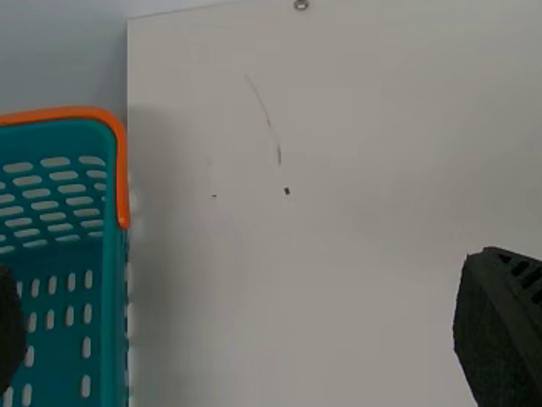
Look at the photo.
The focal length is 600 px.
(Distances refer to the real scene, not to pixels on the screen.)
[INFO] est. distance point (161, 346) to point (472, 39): 37 centimetres
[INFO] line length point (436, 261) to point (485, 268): 34 centimetres
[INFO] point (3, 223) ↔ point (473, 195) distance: 43 centimetres
